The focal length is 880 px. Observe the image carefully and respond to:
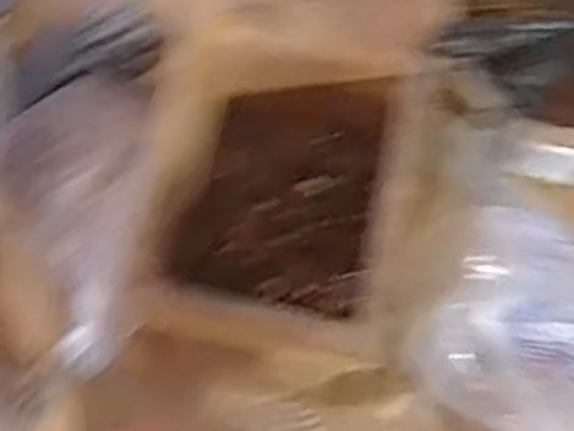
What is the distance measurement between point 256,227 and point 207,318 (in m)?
0.086

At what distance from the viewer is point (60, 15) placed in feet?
2.535

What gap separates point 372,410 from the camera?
71.0 centimetres

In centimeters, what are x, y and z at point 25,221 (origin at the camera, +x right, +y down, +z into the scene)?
(-20.9, 0.4, 70.6)

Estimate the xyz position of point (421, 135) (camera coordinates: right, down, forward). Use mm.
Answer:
(94, -56, 610)

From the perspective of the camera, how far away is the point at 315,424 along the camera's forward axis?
0.717 m

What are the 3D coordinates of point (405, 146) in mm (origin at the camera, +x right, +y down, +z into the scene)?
(83, -48, 609)

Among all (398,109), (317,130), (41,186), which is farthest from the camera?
(317,130)

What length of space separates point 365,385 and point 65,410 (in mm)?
245

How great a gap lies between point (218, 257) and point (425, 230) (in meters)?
0.173

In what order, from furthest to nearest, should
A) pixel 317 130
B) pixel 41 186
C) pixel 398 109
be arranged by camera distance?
pixel 317 130 > pixel 41 186 > pixel 398 109

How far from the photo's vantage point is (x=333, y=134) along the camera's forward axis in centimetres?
75.0

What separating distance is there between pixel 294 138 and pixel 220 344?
183 millimetres

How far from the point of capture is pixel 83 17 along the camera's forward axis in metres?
0.767

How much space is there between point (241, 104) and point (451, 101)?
19.1 centimetres

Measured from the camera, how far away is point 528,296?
634mm

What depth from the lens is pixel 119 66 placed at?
0.769 meters

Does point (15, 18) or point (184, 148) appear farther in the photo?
point (15, 18)

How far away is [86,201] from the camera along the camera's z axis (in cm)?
65.7

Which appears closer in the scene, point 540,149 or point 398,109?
point 398,109

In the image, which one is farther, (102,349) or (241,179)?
(241,179)

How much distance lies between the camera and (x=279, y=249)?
72.5cm

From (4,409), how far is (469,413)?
365mm
